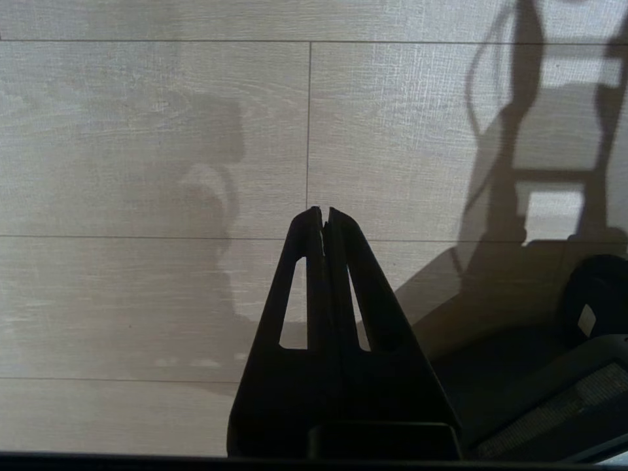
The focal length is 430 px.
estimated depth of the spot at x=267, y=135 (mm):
421
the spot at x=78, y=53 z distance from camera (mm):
384
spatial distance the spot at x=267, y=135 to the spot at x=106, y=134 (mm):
162
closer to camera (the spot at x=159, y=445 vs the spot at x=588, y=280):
spot at x=588, y=280
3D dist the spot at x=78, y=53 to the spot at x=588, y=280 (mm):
558
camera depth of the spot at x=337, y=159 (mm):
434
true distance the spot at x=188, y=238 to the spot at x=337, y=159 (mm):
182
